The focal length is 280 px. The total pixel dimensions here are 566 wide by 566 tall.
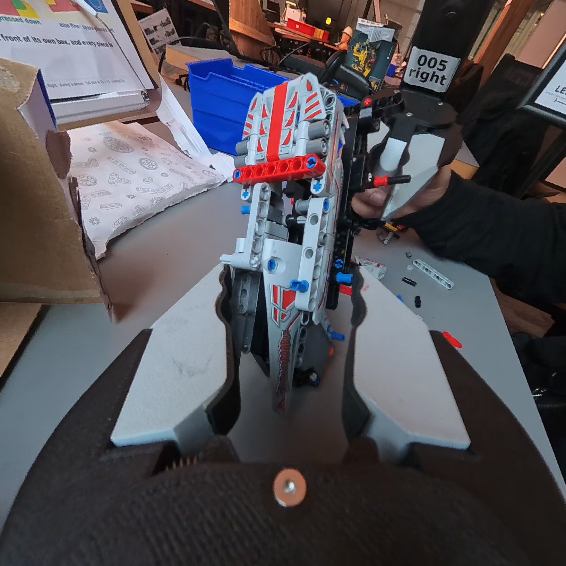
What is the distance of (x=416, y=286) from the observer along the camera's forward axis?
320 millimetres

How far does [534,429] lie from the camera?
0.688 feet

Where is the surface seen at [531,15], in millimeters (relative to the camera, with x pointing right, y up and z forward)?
(3902, 4177, 4389)

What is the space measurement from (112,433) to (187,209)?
11.58 inches

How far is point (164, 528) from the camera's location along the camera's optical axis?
1.74 inches

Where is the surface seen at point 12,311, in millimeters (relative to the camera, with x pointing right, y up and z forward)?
(-169, -18, 181)

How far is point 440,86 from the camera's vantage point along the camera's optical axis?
0.808ft

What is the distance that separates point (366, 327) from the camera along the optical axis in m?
0.09

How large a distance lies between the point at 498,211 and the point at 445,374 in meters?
0.38

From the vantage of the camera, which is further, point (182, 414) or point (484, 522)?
point (182, 414)

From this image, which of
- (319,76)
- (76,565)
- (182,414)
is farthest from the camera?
(319,76)

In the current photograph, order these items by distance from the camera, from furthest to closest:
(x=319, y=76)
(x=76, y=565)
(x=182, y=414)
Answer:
1. (x=319, y=76)
2. (x=182, y=414)
3. (x=76, y=565)

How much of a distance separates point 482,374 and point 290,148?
0.26 m

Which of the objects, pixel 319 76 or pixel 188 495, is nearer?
pixel 188 495

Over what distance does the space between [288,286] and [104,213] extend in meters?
0.22

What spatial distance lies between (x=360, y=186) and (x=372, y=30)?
2.886 ft

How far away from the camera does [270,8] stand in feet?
13.71

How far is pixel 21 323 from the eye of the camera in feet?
0.58

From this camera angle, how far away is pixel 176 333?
0.293 ft

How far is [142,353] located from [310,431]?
5.09 inches

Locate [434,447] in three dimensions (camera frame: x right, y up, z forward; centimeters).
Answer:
(3.3, -3.5, 5.8)

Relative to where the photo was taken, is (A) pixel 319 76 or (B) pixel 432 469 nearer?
(B) pixel 432 469

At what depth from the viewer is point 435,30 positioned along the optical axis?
21.4 centimetres
